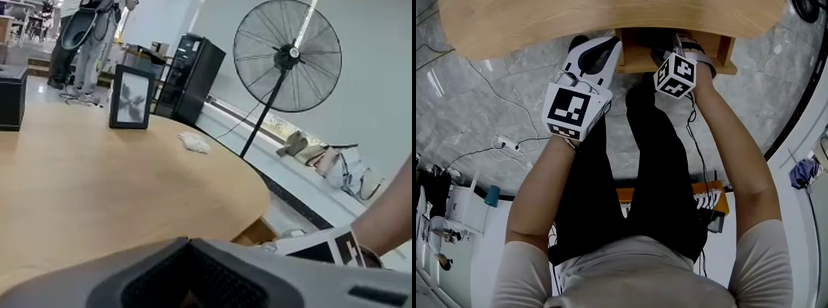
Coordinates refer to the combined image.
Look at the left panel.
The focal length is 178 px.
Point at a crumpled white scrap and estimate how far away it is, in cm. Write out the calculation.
Position in the image: (193, 142)
Edges: (180, 138), (209, 148)
Size in pixels = √((209 - 180)² + (148 - 138)²) = 31 px
Actual size ≈ 8.7 cm
Distance = focal length × actual size / size in pixels = 178 × 8.7 / 31 = 50.0 cm
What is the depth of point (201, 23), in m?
2.479
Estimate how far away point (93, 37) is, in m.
1.564
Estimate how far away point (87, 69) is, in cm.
170.8
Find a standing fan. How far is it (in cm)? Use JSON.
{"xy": [288, 56], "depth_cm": 104.0}
